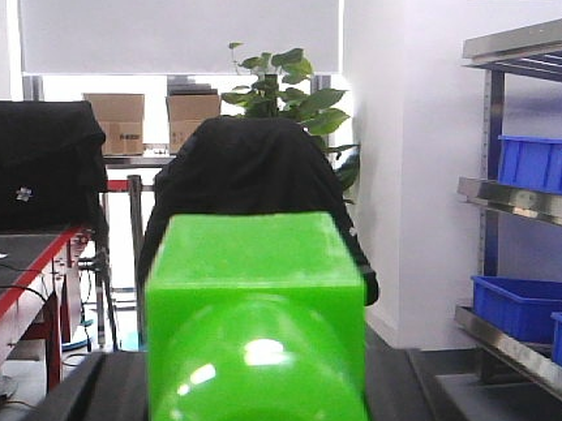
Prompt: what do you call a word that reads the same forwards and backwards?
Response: it's called a palindrome.

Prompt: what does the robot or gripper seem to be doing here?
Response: it looks like it's holding or about to grip a shiny green object.

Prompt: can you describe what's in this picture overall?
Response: a shiny bright green object sits right up close to the camera, with blurry dark shapes on either side of it. behind it there's a chair-like shape with a black garment over it, a leafy plant, cardboard boxes and a bright window. on the right, metal shelves hold blue bins, and a red-edged table is on the left.

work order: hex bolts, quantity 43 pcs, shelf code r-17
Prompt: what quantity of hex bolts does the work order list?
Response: 43 pcs

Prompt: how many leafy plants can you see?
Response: there's one leafy plant.

Prompt: Ranking the surface at (x=514, y=340) and the surface at (x=334, y=399) by distance from the camera, which comes out farther?
Response: surface at (x=514, y=340)

